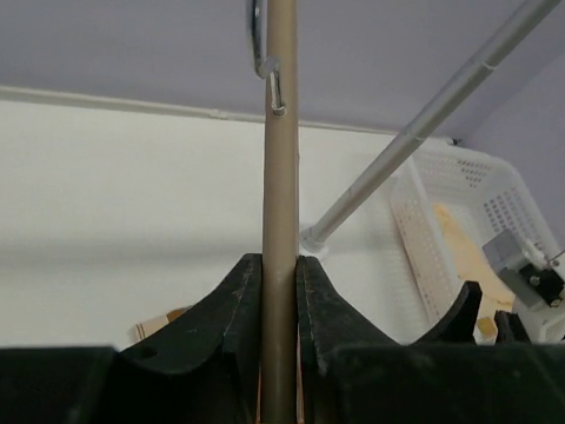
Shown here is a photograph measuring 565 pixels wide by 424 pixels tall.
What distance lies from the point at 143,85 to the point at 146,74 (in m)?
0.02

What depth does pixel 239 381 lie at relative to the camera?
87 millimetres

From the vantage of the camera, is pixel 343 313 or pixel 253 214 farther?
pixel 253 214

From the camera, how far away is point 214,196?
0.62m

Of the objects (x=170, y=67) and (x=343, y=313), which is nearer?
(x=343, y=313)

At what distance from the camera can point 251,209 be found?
24.87 inches

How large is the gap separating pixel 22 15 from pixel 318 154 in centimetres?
43.8

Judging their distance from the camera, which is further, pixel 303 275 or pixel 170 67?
pixel 170 67

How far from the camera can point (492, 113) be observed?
0.92 m

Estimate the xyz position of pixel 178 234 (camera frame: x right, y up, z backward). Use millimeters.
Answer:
(-125, -28, -562)

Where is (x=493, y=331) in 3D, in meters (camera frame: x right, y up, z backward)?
(0.309, -0.175, -0.659)

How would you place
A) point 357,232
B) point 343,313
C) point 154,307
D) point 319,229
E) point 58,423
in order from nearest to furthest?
point 58,423 → point 343,313 → point 154,307 → point 319,229 → point 357,232

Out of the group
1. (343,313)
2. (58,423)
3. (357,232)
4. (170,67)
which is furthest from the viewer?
(357,232)

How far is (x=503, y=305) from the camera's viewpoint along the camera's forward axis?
28.33 inches

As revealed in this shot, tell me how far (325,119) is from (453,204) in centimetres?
28.1

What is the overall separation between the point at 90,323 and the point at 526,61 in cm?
80.0

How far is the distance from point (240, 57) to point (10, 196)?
333 mm

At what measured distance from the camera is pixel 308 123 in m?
0.79

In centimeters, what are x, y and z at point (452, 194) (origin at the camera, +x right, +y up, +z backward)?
(30.9, 3.1, -82.5)

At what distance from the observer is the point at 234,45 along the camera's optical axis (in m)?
0.61

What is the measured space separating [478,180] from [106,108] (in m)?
0.62

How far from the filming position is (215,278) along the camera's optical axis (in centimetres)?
55.3

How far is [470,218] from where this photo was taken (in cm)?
82.9
